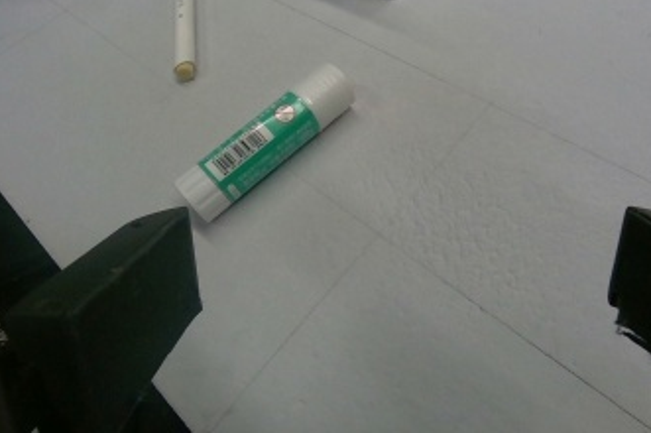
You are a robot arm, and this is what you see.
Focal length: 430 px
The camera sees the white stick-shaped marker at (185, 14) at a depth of 28.0 cm.
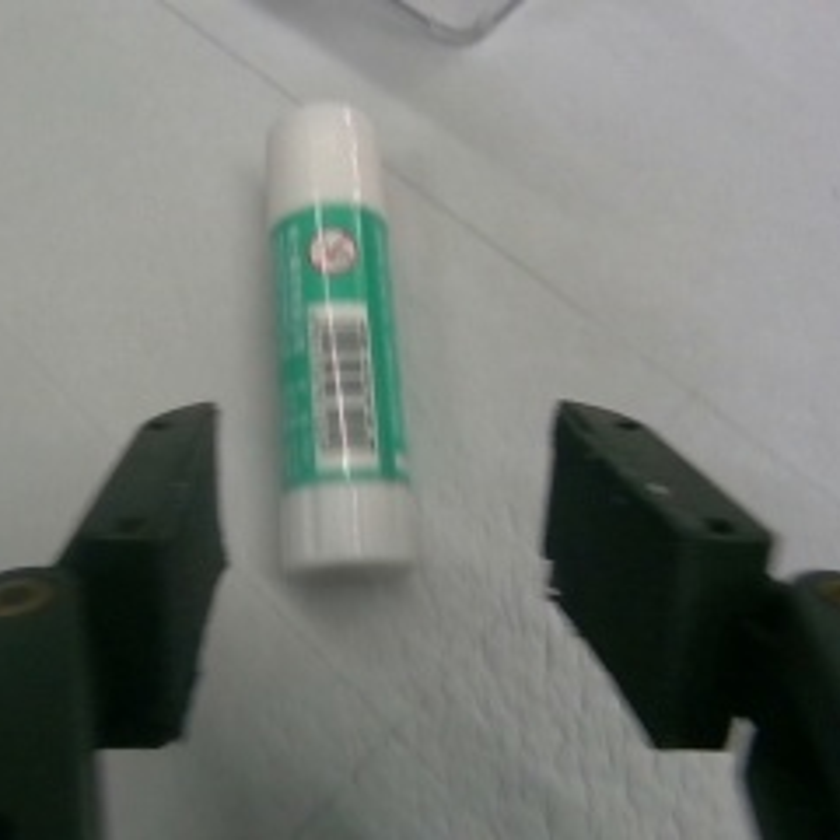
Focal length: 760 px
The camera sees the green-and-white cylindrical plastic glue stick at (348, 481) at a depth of 14.2 cm.
